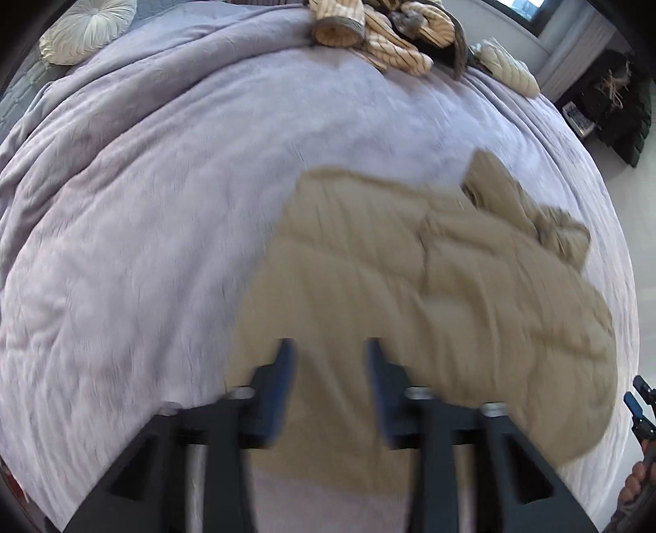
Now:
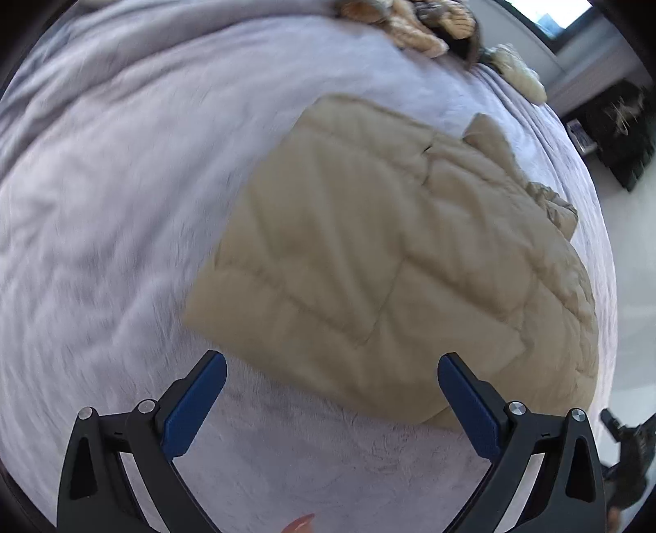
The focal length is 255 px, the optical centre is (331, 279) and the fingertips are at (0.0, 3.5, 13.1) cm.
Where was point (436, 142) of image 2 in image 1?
[431, 214]
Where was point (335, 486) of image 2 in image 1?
out of view
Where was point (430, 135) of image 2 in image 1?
[424, 205]
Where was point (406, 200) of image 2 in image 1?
[401, 319]
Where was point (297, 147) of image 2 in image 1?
[281, 269]
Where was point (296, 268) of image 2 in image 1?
[297, 406]
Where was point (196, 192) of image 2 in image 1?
[195, 304]
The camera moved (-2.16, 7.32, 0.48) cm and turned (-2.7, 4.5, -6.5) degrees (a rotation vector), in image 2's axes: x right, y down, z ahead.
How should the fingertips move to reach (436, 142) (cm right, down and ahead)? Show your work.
In image 1: (431, 214)
Lens distortion: too large to triangulate
Estimated depth ≈ 20.1 cm
Right of the camera ≈ 9.9 cm
Down from the camera ≈ -13.0 cm
From the fingertips = (right, down, depth) - fingertips = (9.9, -13.0, 20.1) - (0.0, 3.5, 13.1) = (9.9, -16.5, 7.0) cm
Between the fingers? no
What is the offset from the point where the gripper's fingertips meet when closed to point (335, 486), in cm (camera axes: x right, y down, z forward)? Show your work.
In image 1: out of view, so can't triangulate
Estimated depth ≈ 14.0 cm
Right of the camera ≈ 0.4 cm
Down from the camera ≈ 15.1 cm
From the fingertips = (right, down, depth) - fingertips = (0.4, 15.1, 14.0) - (0.0, 3.5, 13.1) = (0.4, 11.6, 0.9) cm
Between the fingers? no
